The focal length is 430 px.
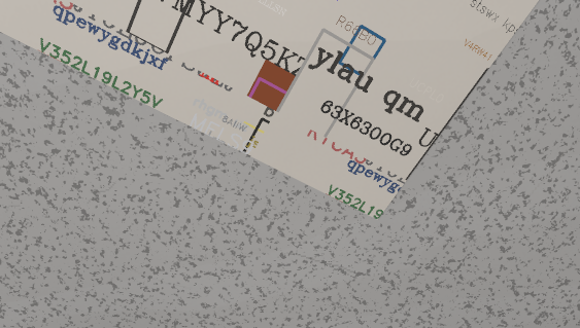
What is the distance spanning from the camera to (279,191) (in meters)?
0.104

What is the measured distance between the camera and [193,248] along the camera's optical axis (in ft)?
0.364

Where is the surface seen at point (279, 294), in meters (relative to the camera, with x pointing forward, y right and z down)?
(0.117, -0.003, 0.036)

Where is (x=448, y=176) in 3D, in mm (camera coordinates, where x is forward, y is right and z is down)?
(103, 38, 3)

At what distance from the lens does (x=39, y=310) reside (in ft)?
0.390

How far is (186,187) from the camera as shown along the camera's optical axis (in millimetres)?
104

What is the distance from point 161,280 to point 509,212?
9.3 cm

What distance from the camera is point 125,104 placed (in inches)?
3.76

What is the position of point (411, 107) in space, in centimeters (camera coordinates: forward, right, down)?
(9.6, 2.7, -1.3)

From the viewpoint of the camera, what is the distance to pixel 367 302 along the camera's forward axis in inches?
4.66

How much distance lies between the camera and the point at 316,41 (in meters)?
0.090

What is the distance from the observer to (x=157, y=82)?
3.68 inches

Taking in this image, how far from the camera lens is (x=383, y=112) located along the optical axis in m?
0.096
